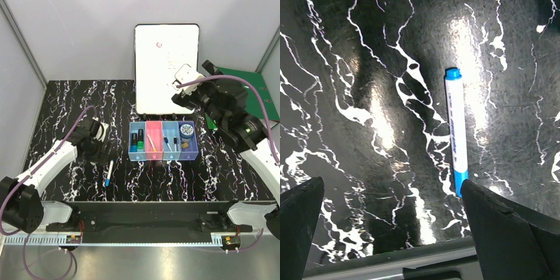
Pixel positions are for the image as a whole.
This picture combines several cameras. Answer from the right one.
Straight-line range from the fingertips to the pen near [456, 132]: 89mm.
